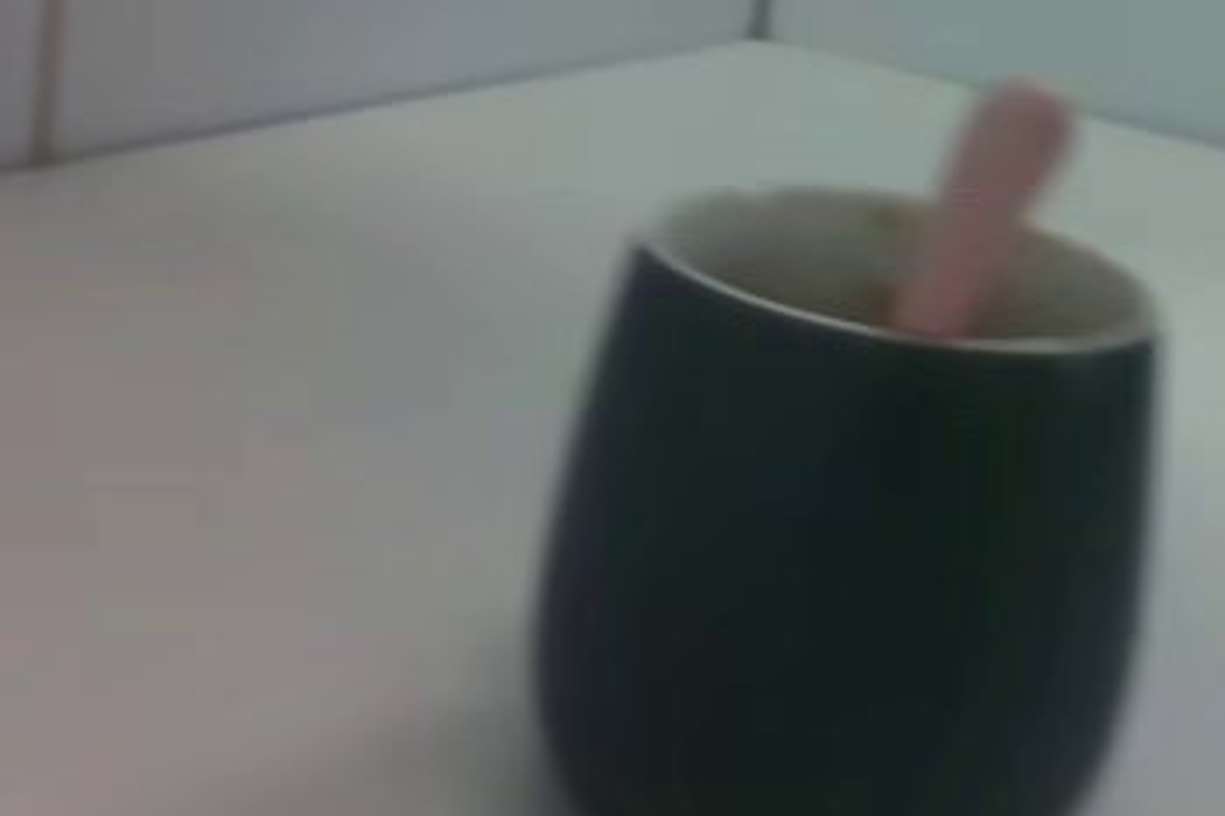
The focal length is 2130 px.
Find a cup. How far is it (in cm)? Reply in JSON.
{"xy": [841, 583], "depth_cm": 28.7}
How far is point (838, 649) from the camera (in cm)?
28.8
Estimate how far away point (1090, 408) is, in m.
0.29
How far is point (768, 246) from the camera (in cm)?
35.0
